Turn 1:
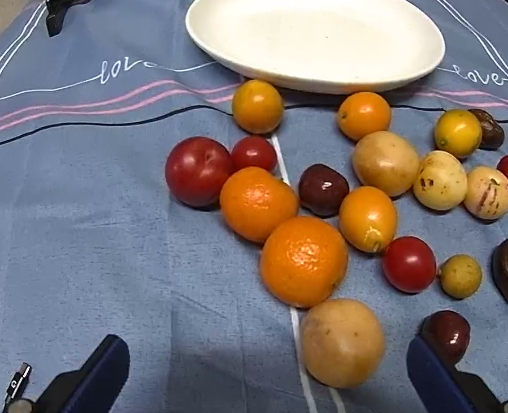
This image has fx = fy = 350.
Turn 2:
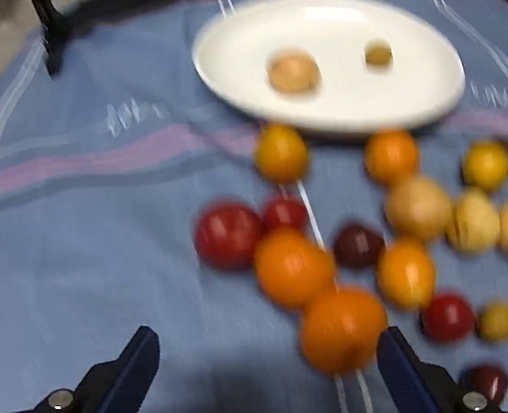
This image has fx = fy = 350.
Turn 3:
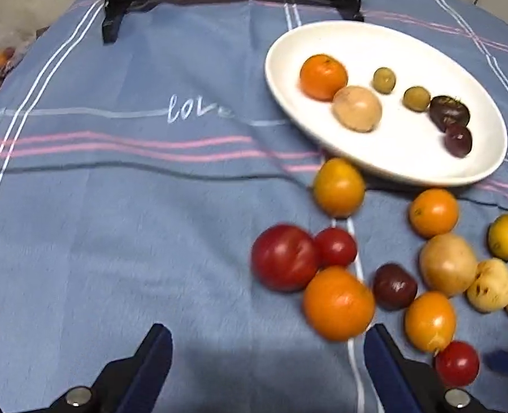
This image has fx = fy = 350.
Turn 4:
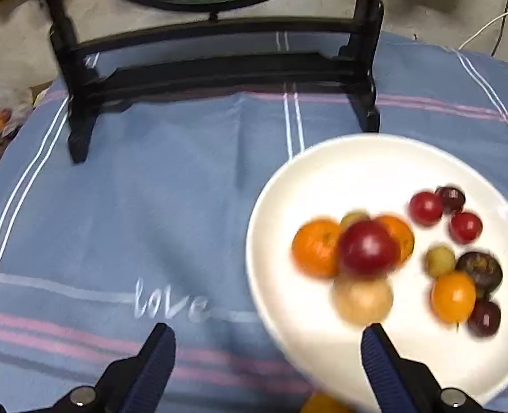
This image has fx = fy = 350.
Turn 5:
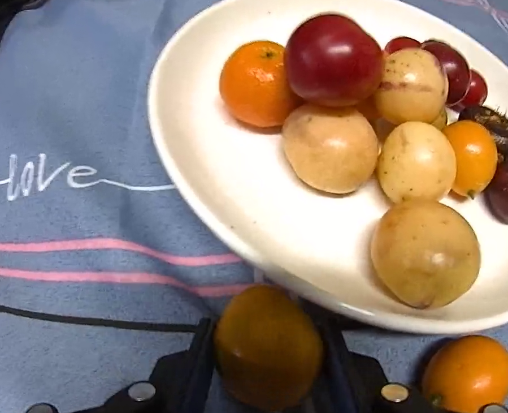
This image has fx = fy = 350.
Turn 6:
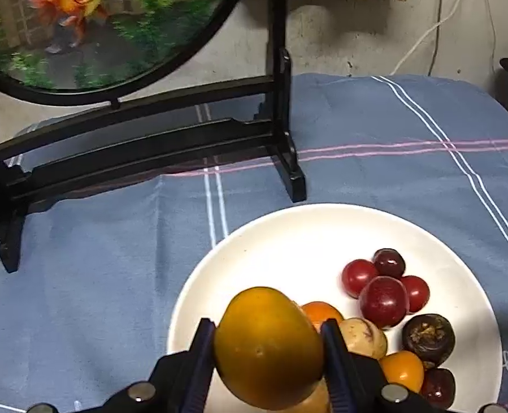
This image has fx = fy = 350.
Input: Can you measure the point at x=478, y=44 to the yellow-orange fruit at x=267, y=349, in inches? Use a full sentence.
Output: A string stretched from the point at x=478, y=44 to the yellow-orange fruit at x=267, y=349 would measure 52.2 inches.
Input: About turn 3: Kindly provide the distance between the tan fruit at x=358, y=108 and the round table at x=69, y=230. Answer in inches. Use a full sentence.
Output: Going straight from the tan fruit at x=358, y=108 to the round table at x=69, y=230 covers 9.9 inches.
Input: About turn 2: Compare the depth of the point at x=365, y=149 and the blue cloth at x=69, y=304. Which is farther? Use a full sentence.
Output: Given the point at x=365, y=149 and the blue cloth at x=69, y=304, the farther one from the lens is the point at x=365, y=149.
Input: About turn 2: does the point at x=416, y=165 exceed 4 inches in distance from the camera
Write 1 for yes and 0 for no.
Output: 1
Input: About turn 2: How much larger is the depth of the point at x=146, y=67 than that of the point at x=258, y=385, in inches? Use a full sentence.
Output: Relative to the camera, the point at x=146, y=67 is deeper than the point at x=258, y=385 by 7.1 inches.
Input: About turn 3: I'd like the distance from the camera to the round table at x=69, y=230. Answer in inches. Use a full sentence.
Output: The estimated depth of the round table at x=69, y=230 from the camera is 9.2 inches.
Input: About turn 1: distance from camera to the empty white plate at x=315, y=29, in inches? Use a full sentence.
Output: The z-distance from the camera to the empty white plate at x=315, y=29 is 12.9 inches.
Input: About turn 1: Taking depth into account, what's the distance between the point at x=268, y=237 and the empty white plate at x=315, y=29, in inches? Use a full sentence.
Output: The actual distance between the point at x=268, y=237 and the empty white plate at x=315, y=29 is close to 10.3 inches.
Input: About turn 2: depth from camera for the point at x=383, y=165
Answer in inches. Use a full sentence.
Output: Relative to the camera, the point at x=383, y=165 sits at a depth of 8.7 inches.
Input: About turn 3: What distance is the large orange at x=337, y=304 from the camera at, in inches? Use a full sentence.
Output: The image puts the large orange at x=337, y=304 at a depth of 7.1 inches.
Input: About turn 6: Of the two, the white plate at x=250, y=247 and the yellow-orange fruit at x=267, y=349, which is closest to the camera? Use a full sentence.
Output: Between the white plate at x=250, y=247 and the yellow-orange fruit at x=267, y=349, the one that comes first in depth is the yellow-orange fruit.
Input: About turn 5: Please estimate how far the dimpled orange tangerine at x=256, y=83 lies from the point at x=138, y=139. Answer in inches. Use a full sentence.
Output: Measured in 3D, the distance from the dimpled orange tangerine at x=256, y=83 to the point at x=138, y=139 is 2.7 inches.
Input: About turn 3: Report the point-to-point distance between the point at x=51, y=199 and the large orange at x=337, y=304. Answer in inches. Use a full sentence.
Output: The segment joining the point at x=51, y=199 and the large orange at x=337, y=304 has a length of 8.9 inches.
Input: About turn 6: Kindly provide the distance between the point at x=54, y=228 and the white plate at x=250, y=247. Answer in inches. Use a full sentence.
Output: The distance from the point at x=54, y=228 to the white plate at x=250, y=247 is 9.2 inches.
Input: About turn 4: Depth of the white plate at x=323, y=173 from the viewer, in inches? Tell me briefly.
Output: The depth of the white plate at x=323, y=173 is 12.1 inches.
